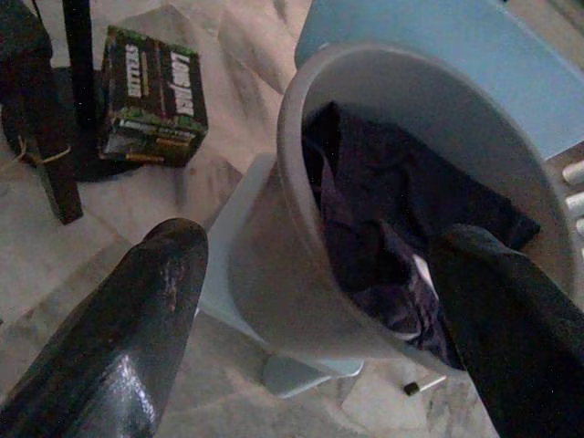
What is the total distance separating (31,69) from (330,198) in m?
0.34

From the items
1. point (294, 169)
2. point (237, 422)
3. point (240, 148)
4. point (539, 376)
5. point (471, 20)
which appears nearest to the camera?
point (539, 376)

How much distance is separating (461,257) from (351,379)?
0.84m

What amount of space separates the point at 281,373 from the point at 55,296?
42.8 cm

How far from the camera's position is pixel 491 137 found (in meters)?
0.41

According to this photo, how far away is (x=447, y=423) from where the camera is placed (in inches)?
35.21

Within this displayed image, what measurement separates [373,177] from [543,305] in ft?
1.06

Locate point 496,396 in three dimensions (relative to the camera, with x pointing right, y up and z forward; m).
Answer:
(0.040, -0.036, 0.074)

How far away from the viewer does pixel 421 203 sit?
38.9 centimetres

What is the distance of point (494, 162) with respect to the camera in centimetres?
42.2

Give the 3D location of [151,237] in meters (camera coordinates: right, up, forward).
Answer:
(-0.032, -0.005, 0.084)

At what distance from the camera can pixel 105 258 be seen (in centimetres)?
72.3

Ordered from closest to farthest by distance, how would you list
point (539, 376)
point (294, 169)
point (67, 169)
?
1. point (539, 376)
2. point (294, 169)
3. point (67, 169)

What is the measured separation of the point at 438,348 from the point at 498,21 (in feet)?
1.15

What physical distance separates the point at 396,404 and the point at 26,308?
78.0 cm

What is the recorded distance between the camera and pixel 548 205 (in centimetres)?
39.2

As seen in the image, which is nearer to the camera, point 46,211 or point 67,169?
point 67,169

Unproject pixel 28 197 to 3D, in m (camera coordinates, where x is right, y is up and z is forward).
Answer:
(-0.505, 0.035, 0.707)

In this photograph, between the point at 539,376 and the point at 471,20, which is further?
the point at 471,20

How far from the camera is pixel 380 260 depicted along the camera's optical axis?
0.23 m

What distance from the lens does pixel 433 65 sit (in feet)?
1.26

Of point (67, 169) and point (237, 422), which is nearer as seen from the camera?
point (67, 169)

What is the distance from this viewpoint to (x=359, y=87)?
37.9cm
